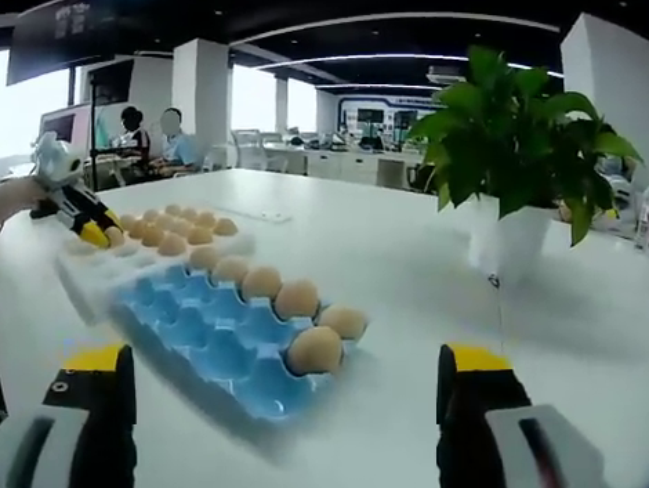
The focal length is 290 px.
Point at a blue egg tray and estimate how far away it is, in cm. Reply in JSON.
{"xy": [191, 321], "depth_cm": 24.4}
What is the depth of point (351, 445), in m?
0.150
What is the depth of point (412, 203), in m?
0.849
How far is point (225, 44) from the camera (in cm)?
429.5
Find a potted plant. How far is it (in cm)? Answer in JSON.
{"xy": [522, 144], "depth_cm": 27.1}
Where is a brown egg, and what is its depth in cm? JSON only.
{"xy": [298, 296], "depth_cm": 26.2}
